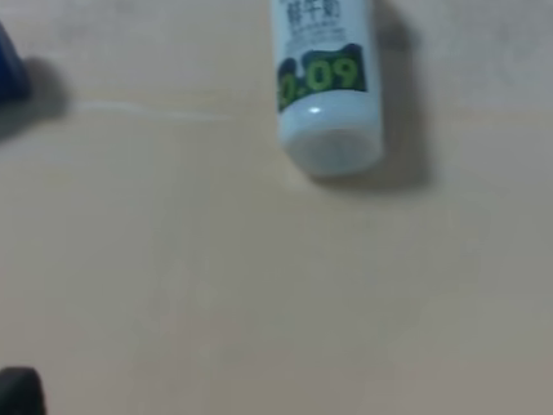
**Depth reading at pixel x=288, y=182? [meters] No need to be exact. Number only.**
0.41

**What distance separates pixel x=453, y=142 from the camera? [meters] No need to be exact. Number only.**
0.41

**Order pixel x=178, y=83 and pixel x=468, y=386 by distance to the camera: which is closest?**
pixel x=468, y=386

**In this picture, how far from the camera is pixel x=80, y=86? [meters] No need to be exact. Number only.**
0.45

**what's the gap in depth from pixel x=548, y=411 to pixel x=154, y=75
[meters] No need to be exact. Number only.**
0.11

